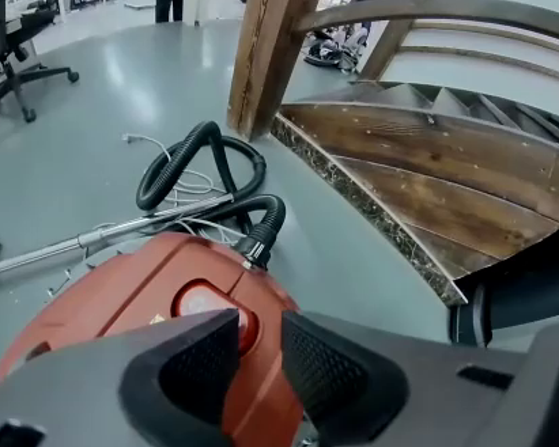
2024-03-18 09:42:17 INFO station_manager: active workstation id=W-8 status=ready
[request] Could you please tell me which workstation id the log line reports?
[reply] Workstation W-8
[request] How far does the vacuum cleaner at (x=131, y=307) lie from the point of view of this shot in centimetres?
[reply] 9.9
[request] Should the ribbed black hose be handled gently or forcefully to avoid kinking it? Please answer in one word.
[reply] Gently
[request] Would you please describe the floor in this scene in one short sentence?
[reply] The floor is smooth and grey, beside a wooden staircase.
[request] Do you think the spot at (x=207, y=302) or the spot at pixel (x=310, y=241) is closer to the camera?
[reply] spot at (x=207, y=302)
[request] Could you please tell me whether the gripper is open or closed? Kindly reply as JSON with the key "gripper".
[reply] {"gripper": "open"}
